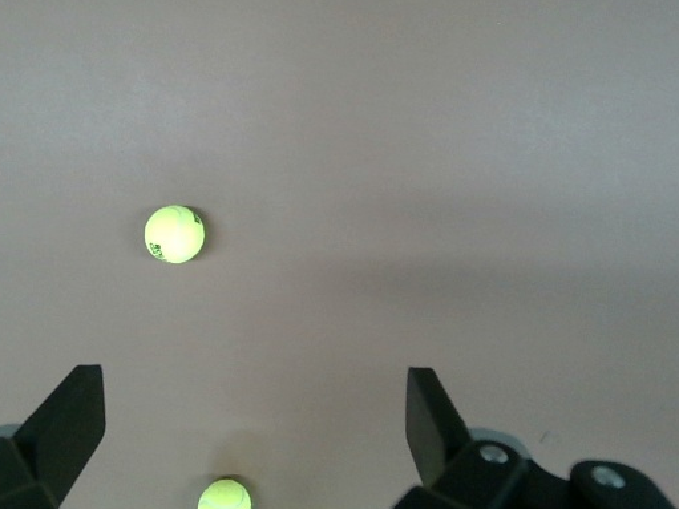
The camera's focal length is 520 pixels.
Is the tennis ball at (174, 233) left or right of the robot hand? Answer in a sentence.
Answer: The answer is left.
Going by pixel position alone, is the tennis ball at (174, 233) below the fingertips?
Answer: No.
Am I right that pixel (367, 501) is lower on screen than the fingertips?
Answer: Yes.
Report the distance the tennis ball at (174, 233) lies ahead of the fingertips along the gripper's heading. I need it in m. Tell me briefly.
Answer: Roughly 0.423 m ahead of the tips.
